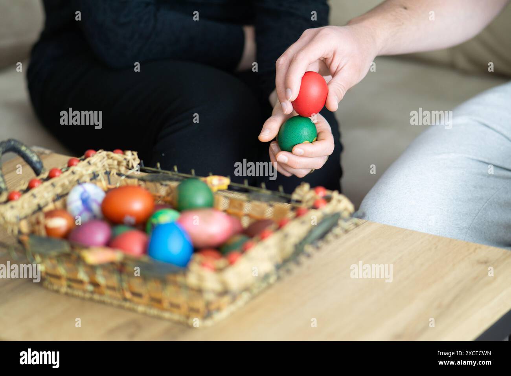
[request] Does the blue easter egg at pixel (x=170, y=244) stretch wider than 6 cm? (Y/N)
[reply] N.
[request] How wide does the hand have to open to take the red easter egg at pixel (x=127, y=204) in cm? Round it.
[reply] 4 cm.
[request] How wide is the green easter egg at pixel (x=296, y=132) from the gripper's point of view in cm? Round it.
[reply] 4 cm.
